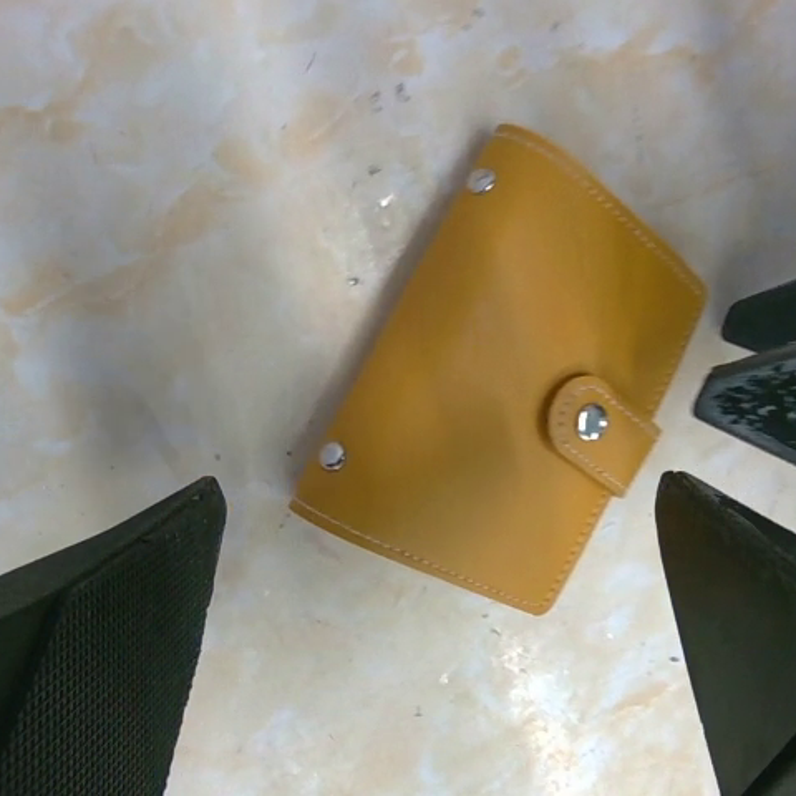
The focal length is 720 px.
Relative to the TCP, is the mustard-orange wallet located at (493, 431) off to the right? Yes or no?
yes

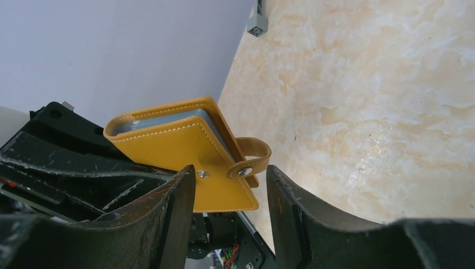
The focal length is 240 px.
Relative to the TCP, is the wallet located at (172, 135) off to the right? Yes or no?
no

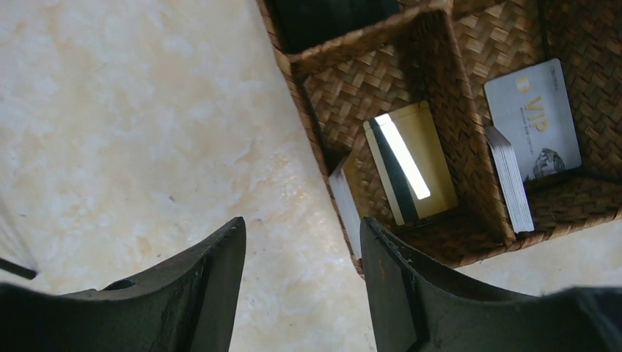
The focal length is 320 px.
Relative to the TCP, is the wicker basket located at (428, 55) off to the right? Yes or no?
yes

